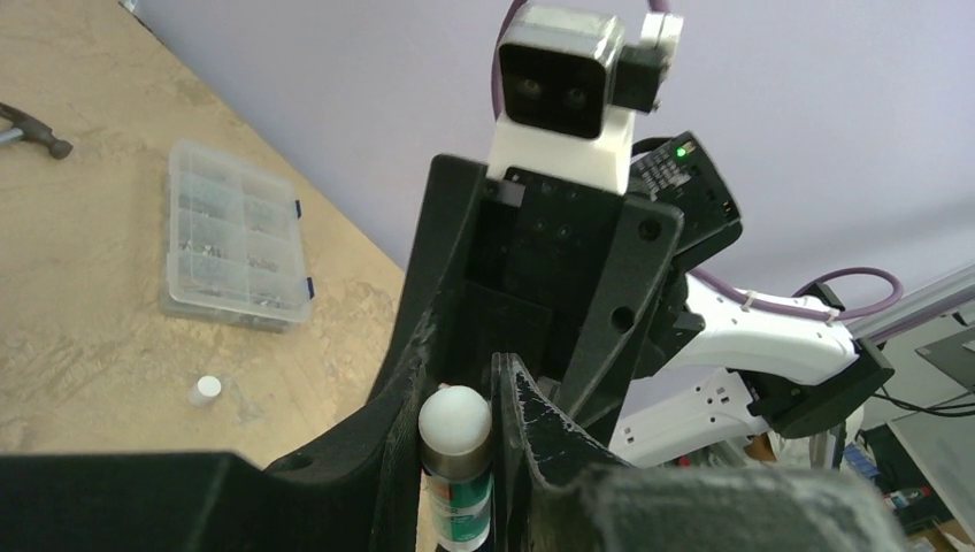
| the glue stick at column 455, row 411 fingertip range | 34 mm |
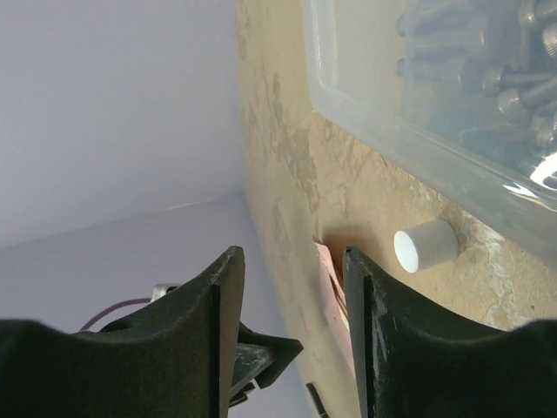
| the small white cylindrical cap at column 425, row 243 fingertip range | 59 mm |
